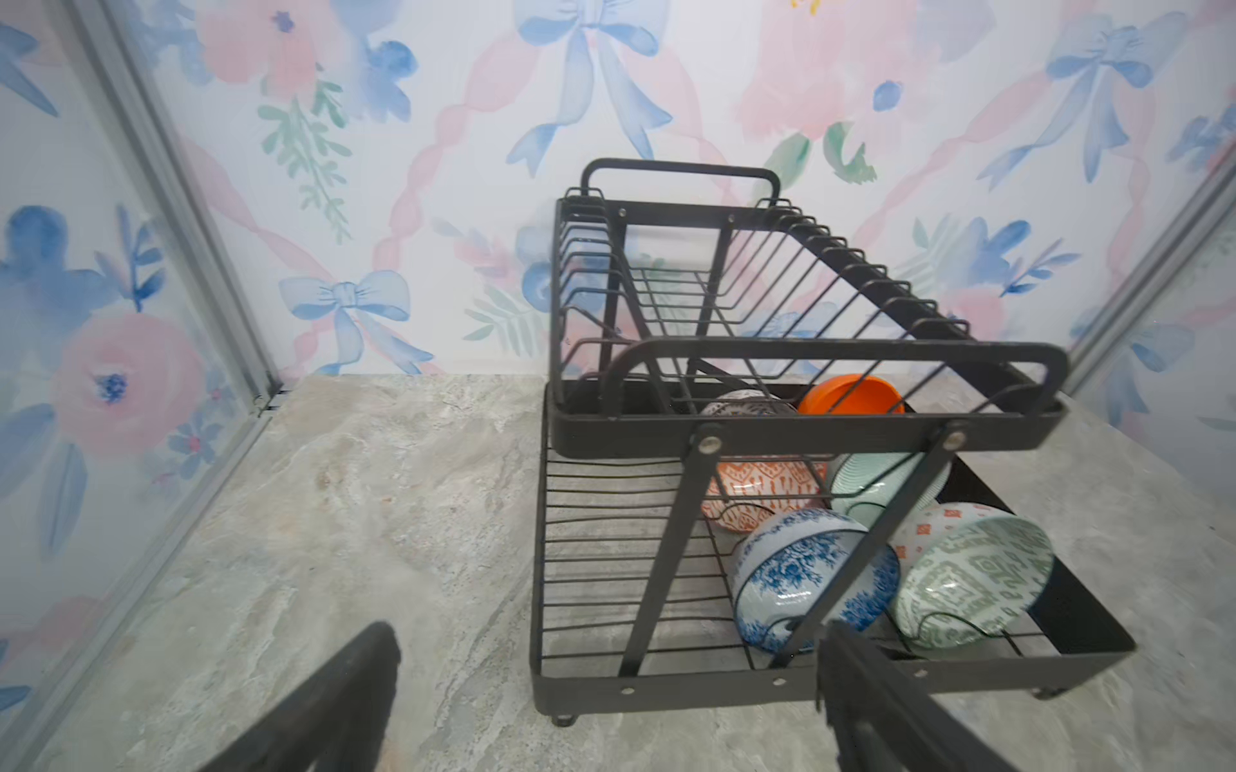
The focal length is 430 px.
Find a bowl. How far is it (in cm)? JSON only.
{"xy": [976, 580], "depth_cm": 36.1}
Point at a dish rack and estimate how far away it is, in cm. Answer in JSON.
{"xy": [770, 312], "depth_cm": 59.4}
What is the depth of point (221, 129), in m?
0.415
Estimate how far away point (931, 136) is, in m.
0.492
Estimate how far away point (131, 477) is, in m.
0.397
